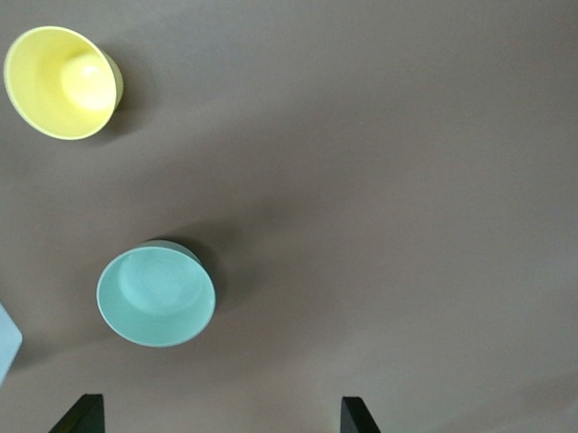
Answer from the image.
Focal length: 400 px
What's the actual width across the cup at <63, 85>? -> It measures about 10.2 cm.
